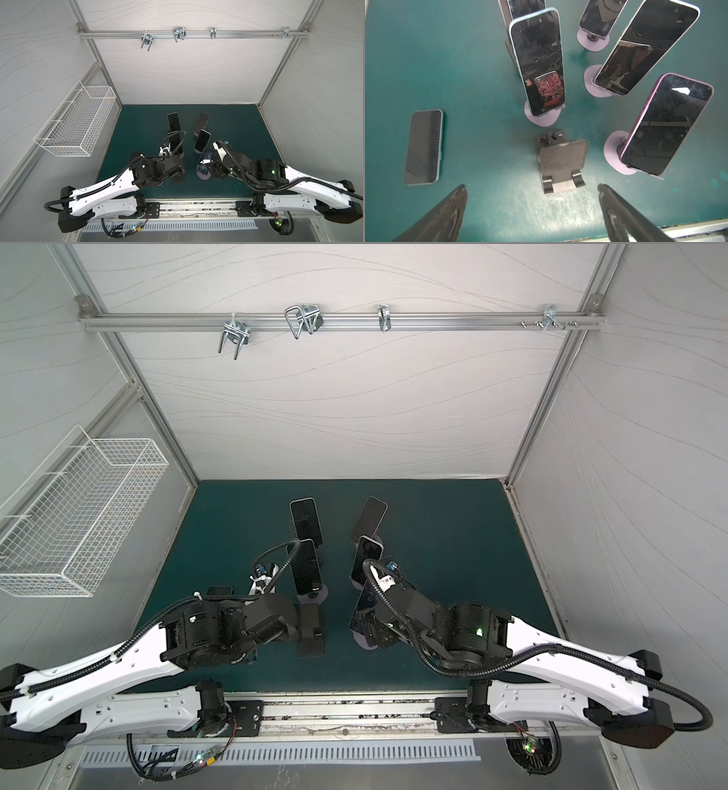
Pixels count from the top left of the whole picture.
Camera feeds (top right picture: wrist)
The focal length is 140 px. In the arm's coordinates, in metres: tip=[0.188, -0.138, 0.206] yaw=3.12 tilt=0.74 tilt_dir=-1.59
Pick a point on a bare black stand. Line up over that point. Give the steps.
Bare black stand: at (561, 162)
Where the gripper would land: (529, 169)
Error right in the image ≈ 0.048 m
Error up in the image ≈ 0.017 m
Image right, in the arm's axes = (cos(yaw), sin(yaw)) = (cos(3.12), sin(3.12)) = (-1.000, 0.022)
Image up, in the arm's axes = (-sin(yaw), cos(yaw)) = (-0.022, -1.000)
Move = error right × image right + error up × image up = 0.048 × (-1.000, 0.022) + 0.017 × (-0.022, -1.000) = (-0.048, -0.016) m
Goal = tip + move = (0.188, -0.138) + (-0.048, -0.016) = (0.140, -0.154) m
Length of the move = √((-0.048)² + (-0.016)²) = 0.051 m
Lined up to begin with (within 0.02 m)? 0.051 ≥ 0.02, so no
